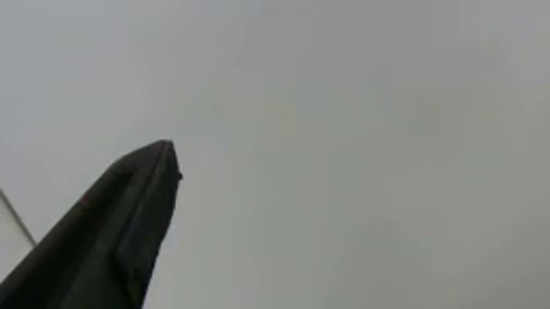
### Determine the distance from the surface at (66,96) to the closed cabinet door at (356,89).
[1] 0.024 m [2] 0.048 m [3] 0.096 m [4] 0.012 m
[3]

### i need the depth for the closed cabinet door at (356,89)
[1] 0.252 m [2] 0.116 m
[1]

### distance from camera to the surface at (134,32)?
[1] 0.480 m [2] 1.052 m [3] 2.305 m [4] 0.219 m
[4]

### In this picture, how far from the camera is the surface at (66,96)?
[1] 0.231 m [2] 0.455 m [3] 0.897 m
[1]

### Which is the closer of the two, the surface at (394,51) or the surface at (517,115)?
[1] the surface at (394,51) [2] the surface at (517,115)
[1]

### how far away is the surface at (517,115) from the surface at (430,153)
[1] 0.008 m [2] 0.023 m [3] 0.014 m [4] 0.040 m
[4]

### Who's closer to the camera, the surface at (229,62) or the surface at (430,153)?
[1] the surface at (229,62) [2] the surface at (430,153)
[1]

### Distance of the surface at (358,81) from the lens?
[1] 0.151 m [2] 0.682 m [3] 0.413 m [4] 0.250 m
[4]

